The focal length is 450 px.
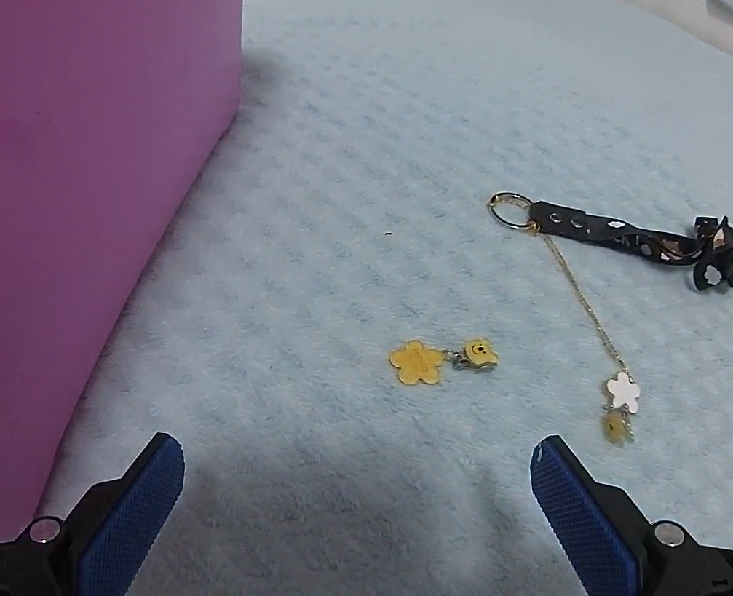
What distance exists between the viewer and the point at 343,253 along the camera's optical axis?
205mm

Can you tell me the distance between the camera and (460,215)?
228 mm

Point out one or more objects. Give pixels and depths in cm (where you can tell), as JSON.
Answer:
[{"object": "black strap", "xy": [628, 238], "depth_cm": 22.3}, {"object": "little yellow flower charm", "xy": [437, 359], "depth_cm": 17.5}, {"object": "thin gold chain", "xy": [583, 300]}, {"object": "soft blue blanket", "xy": [431, 83], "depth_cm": 31.8}, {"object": "white flower", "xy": [621, 391], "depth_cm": 16.9}]

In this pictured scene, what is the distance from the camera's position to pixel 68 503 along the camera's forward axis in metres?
0.12

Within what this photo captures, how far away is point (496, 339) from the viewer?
0.18m

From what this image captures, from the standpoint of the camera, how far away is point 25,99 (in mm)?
80

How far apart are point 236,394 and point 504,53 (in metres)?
0.40

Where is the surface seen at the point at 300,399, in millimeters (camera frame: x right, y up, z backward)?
(-24, -37, -160)

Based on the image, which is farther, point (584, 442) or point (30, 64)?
point (584, 442)

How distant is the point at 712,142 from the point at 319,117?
0.42 meters

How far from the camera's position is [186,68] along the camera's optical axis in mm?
172

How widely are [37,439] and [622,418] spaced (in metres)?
0.22

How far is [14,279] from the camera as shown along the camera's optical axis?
0.10m

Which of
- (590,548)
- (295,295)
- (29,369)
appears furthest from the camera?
(295,295)

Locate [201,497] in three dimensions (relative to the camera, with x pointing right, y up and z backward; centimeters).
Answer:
(-5.6, -6.8, -13.4)

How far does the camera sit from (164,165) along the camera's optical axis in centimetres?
18.1

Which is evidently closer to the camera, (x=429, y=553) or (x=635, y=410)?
(x=429, y=553)

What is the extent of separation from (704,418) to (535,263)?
4.69 inches
